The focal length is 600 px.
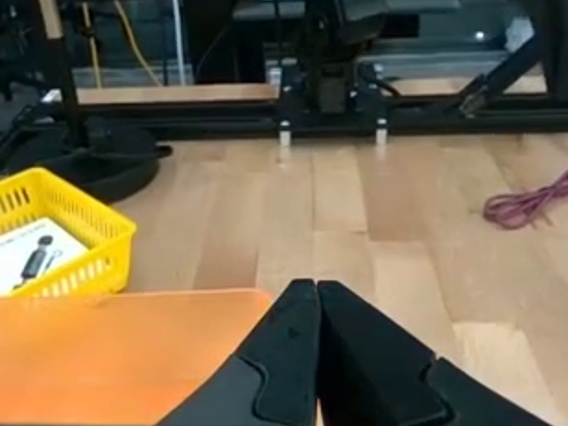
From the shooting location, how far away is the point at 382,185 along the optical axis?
23.21 inches

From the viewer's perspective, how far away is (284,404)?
2.46 inches

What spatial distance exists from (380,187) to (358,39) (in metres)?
0.147

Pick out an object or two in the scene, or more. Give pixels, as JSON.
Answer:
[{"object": "dark-red cord", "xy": [546, 198]}]

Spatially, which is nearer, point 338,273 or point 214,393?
point 214,393

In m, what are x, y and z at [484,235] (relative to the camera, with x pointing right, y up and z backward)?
(0.170, -0.019, -0.514)

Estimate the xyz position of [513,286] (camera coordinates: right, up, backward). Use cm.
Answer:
(17.2, -5.5, -45.4)

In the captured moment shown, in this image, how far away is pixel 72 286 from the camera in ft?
1.347

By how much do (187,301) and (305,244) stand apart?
0.175 m

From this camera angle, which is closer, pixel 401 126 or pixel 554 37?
pixel 554 37

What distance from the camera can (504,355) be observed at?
1.298 feet

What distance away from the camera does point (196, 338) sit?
1.195ft

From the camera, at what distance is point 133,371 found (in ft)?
1.229

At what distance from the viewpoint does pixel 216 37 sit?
97.8 centimetres

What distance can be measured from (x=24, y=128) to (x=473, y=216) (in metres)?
0.501

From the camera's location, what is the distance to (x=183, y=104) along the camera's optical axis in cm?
75.4

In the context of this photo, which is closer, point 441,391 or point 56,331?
point 441,391

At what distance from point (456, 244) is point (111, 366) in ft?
0.956
